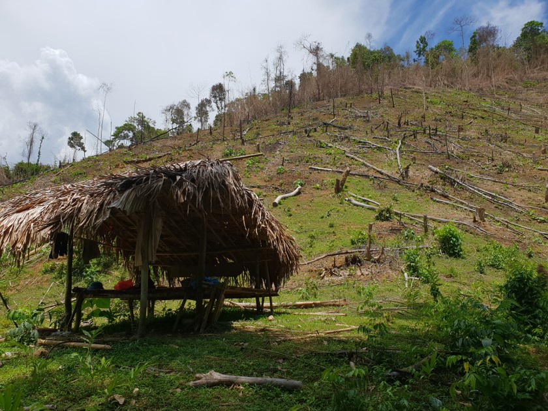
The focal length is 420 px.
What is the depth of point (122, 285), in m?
6.93
